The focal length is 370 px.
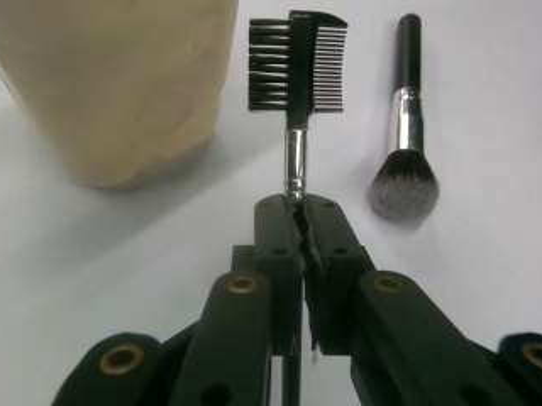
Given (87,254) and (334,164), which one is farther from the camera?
(334,164)

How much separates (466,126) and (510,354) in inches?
8.91

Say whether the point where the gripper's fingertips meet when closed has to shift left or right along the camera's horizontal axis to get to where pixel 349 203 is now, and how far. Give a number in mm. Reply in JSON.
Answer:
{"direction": "right", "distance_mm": 37}

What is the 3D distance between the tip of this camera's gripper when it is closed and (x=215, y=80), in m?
0.076

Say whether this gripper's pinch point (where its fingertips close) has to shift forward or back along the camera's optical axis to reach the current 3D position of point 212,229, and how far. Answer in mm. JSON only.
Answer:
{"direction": "forward", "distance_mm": 65}

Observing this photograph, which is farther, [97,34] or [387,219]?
[387,219]

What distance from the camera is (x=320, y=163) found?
0.689 feet

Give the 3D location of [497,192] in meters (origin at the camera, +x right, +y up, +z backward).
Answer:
(0.141, 0.007, -0.232)

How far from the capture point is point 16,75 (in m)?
0.104

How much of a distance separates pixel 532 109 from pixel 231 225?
0.244 meters

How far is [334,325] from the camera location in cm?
7.6

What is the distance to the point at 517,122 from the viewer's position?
10.38 inches

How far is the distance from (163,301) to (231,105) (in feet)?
0.378

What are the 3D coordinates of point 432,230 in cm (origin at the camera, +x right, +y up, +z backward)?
(9.1, -1.6, -20.9)

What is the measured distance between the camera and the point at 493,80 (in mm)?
277

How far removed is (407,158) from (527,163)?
4.45 inches

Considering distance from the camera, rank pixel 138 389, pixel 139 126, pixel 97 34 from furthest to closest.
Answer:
pixel 139 126 > pixel 97 34 > pixel 138 389

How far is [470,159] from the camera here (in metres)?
0.238

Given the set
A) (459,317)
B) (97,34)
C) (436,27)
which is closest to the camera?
(97,34)

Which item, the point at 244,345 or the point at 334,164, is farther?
the point at 334,164

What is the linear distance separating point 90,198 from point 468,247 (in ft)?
0.663

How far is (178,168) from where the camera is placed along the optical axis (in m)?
0.188

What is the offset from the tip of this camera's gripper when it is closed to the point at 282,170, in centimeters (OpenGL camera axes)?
(0.0, 2.6, -8.8)

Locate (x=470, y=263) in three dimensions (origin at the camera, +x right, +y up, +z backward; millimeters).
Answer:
(110, -33, -206)

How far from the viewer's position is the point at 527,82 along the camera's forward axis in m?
0.285

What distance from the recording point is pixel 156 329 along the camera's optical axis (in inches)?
6.10

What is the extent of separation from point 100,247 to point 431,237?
171 mm
